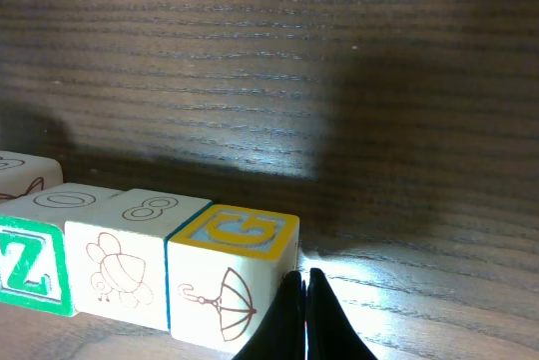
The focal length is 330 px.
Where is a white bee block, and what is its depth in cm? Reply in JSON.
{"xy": [117, 236], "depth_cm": 8.5}
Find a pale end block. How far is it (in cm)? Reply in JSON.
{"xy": [24, 223], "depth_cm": 8.9}
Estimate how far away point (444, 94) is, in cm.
8.8
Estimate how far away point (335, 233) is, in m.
0.105
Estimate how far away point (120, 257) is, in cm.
8.6
